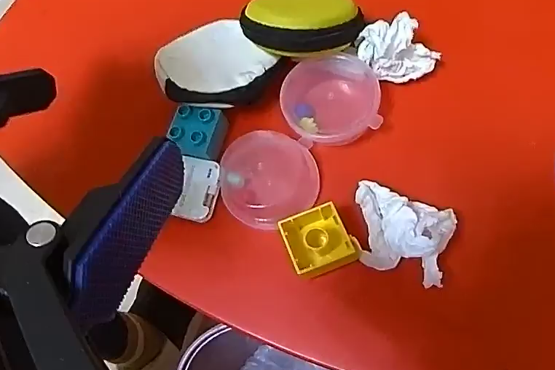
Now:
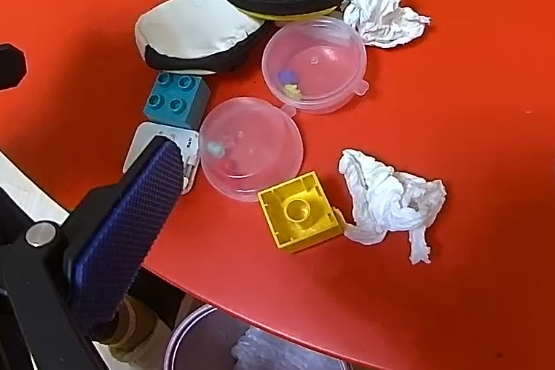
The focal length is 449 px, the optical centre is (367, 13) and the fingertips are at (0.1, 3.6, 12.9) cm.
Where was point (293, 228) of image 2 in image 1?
[311, 255]
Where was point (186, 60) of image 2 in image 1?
[206, 93]
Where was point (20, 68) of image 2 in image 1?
[50, 93]
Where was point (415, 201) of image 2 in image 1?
[429, 230]
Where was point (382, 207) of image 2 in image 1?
[396, 235]
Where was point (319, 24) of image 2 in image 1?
[334, 60]
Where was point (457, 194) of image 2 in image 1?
[467, 223]
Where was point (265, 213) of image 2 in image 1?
[285, 241]
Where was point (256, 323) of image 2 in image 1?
[270, 343]
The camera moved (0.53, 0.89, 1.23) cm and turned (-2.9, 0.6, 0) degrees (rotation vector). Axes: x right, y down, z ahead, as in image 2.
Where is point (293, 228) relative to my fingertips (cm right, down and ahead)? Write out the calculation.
Match in image 1: (311, 255)
Lens distortion: large, but it mostly cancels out here
Without the rotation = (311, 255) rotated by (2.9, -0.6, 0) degrees = (308, 227)
Shift in x = 308 - 293 = 15 px
Pixels from centre = 308 - 367 = -59 px
Depth = (focal length * move right - pixels from centre * move ahead) / shift = (449 * 0.53 - (-59) * 1.23) / 15 = (237.97 - (-72.57)) / 15 = 310.54 / 15 = 20.7 cm
Right of the camera ≈ -3.8 cm
Down from the camera ≈ 10.9 cm
From the fingertips = (right, down, depth) - fingertips = (-3.8, 10.9, 20.7) - (0.1, 3.6, 12.9) = (-3.9, 7.3, 7.8) cm
Between the fingers? no
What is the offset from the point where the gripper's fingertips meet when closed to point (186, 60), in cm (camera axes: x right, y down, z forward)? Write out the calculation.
Match in image 1: (206, 93)
Lens distortion: too large to triangulate
Depth ≈ 24.7 cm
Right of the camera ≈ -10.6 cm
Down from the camera ≈ 2.7 cm
From the fingertips = (right, down, depth) - fingertips = (-10.6, 2.7, 24.7) - (0.1, 3.6, 12.9) = (-10.7, -0.9, 11.8) cm
Between the fingers? no
